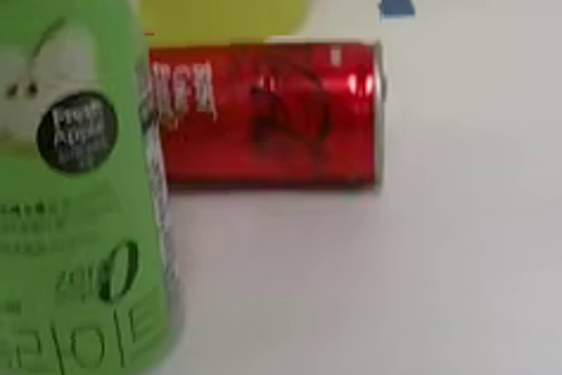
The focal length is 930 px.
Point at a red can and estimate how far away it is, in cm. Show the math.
Pixel: (257, 117)
Opposite edges: (267, 43), (267, 183)
Size in the image = 183 - 43 = 140 px
True size ~ 5.2 cm
Depth = focal length * true size / size in the image = 930 * 5.2 / 140 = 34.5 cm
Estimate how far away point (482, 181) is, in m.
0.35
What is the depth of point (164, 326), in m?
0.27
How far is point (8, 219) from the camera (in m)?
0.23
